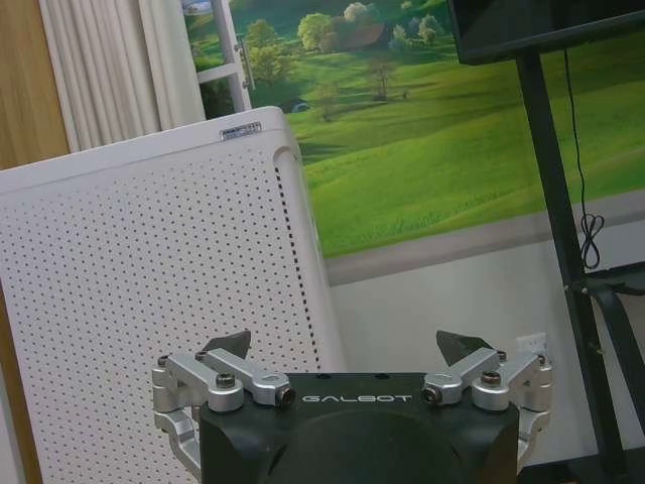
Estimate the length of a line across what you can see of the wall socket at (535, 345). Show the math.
Actual span: about 8.0 cm
Opposite edges: (517, 349), (546, 344)
Span in the image = sqrt((546 - 517)^2 + (349 - 344)^2) = 29 px
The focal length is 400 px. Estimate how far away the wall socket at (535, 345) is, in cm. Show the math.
Depth = focal length * actual span / span in the image = 400 * 8.0 / 29 = 110.3 cm
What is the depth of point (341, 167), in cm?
115.8
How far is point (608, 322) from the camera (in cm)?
86.8
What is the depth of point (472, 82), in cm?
112.4
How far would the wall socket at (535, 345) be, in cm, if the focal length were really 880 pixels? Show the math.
Depth = focal length * actual span / span in the image = 880 * 8.0 / 29 = 242.8 cm
